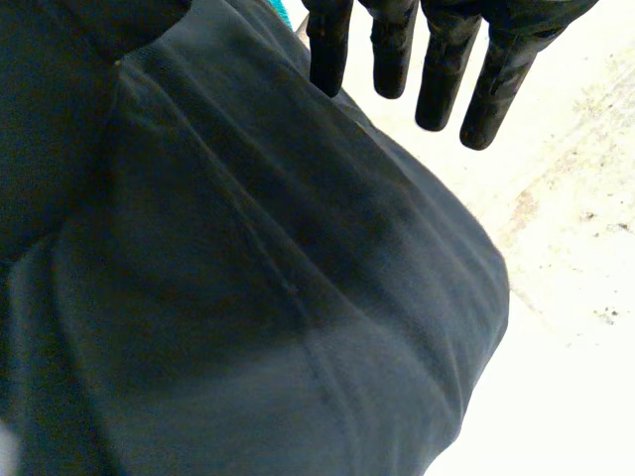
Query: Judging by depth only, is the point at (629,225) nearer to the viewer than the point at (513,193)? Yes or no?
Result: yes
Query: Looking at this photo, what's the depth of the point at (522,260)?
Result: 59.0 cm or so.
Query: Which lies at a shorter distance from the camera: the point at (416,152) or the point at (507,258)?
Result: The point at (507,258) is nearer.
